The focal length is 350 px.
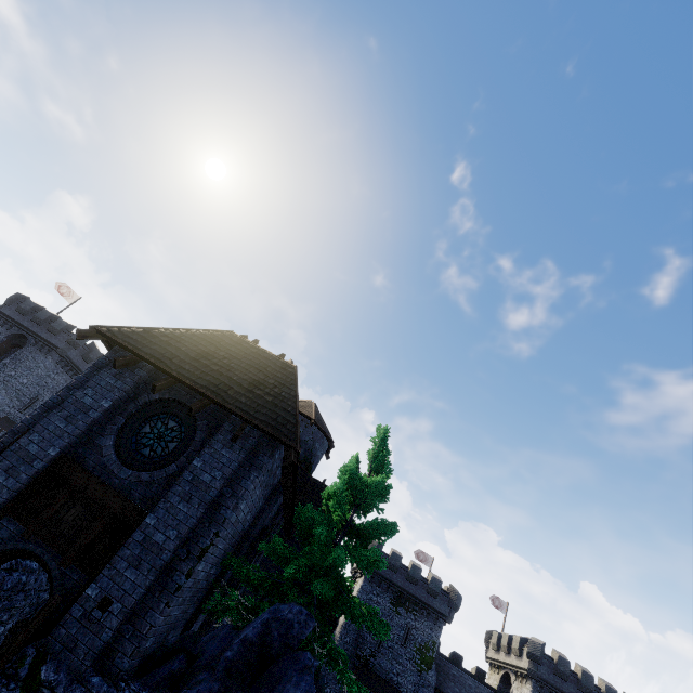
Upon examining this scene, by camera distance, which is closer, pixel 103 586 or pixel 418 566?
pixel 103 586

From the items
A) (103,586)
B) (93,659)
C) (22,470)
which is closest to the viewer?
(93,659)

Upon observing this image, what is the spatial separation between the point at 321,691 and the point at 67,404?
9.24 meters

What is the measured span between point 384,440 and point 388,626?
5.74m

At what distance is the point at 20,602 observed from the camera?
910 centimetres

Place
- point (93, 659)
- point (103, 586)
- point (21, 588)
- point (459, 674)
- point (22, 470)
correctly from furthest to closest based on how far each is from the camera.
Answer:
point (459, 674), point (21, 588), point (22, 470), point (103, 586), point (93, 659)

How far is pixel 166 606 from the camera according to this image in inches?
282

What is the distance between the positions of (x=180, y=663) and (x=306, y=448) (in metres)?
15.2

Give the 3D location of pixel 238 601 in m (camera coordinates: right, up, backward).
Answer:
(-2.71, -6.41, -8.71)

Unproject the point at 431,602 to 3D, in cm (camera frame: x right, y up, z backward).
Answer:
(952, -2868, -3881)

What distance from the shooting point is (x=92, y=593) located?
6.96 metres

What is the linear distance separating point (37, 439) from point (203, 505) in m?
4.45

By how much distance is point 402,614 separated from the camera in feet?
125

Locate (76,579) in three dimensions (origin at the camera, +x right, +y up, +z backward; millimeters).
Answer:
(-5708, -4930, -7320)

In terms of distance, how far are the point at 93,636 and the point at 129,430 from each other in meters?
4.37

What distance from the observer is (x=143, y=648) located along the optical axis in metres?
6.89

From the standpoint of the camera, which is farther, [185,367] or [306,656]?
[185,367]

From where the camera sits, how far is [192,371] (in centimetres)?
1011

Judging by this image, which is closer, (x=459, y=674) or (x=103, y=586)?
(x=103, y=586)

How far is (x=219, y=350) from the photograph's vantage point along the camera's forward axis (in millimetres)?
11727

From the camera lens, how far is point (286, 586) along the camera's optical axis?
9.86 meters

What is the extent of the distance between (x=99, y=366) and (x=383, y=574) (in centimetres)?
4086

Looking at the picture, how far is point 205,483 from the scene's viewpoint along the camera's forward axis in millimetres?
8422
